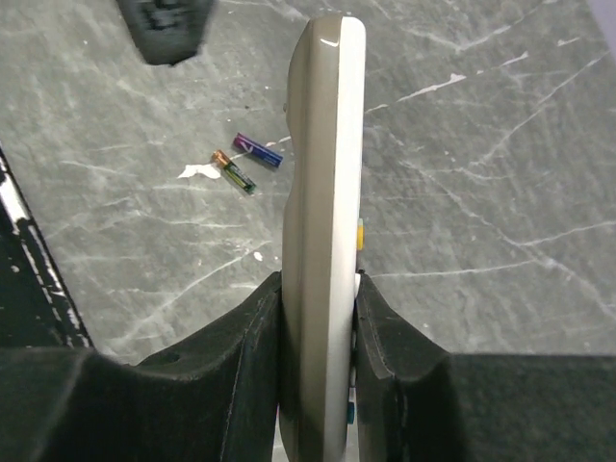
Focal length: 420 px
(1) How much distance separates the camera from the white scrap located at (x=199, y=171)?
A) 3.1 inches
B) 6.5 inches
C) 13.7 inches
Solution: C)
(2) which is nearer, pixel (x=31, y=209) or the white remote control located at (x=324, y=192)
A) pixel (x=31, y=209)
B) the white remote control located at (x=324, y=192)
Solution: B)
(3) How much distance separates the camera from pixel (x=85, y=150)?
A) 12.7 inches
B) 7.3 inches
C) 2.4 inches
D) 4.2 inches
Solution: A)
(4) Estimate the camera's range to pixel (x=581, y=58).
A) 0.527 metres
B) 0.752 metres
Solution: A)
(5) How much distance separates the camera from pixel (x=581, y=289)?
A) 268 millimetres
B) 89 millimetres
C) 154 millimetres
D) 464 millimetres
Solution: D)
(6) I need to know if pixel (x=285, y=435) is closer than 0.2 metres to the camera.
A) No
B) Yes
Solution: B)
